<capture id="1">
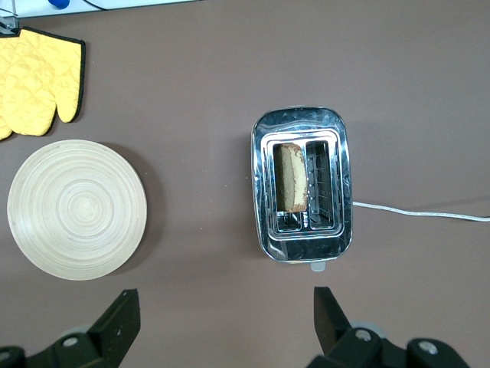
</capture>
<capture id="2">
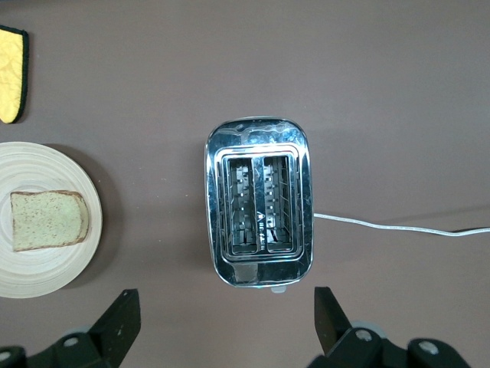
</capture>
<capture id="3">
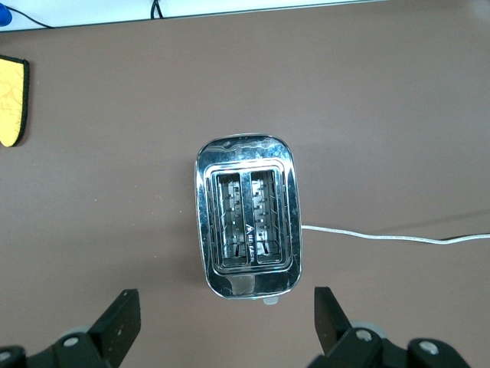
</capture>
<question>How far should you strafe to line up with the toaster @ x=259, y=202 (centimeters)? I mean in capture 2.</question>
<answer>Looks like 3.1 cm right.</answer>
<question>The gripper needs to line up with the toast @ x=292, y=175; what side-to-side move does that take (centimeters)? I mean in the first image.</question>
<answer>Just about 8.0 cm right.</answer>
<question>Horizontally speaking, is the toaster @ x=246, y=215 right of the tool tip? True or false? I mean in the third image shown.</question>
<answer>true</answer>
